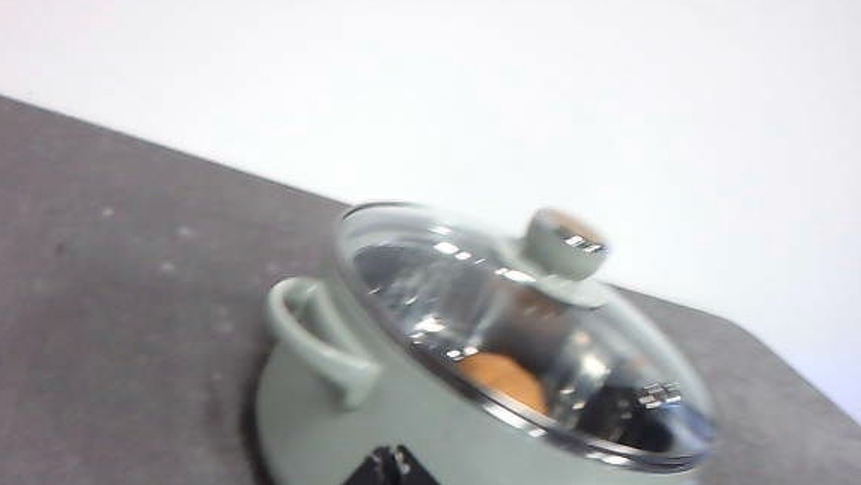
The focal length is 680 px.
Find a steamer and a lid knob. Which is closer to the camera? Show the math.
Steamer: at (485, 422), depth ~ 28.6 cm
Lid knob: at (563, 240), depth ~ 34.9 cm
Depths: 28.6 < 34.9
Closer to the camera: steamer
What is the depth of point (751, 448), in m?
0.74
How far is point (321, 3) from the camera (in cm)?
71.8
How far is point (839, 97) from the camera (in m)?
0.95
